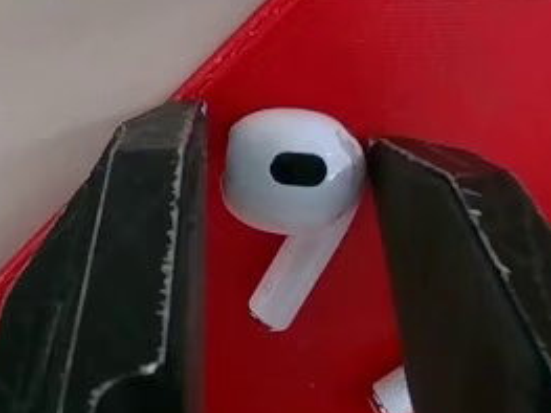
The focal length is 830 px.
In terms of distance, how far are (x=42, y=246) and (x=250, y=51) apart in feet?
0.142

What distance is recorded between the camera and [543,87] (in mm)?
112

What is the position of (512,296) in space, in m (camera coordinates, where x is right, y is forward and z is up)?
(0.019, 0.069, -0.007)

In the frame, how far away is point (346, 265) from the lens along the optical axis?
0.370 ft

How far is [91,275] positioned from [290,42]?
0.048m

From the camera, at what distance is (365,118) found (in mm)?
110

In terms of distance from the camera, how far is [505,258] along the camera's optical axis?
0.237ft

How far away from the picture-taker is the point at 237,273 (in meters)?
0.113

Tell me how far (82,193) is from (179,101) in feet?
0.085

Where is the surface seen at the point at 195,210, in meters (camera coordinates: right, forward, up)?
(-0.008, 0.082, 0.000)

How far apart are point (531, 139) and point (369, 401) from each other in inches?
1.72

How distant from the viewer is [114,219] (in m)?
0.074

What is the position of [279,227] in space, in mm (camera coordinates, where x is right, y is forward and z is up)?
(0, 100, -2)

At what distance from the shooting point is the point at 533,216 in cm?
7.7

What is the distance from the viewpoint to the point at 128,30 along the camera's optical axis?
3.79 inches

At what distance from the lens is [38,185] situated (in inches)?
4.04

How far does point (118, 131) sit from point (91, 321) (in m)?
0.040

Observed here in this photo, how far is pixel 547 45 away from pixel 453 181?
0.038m
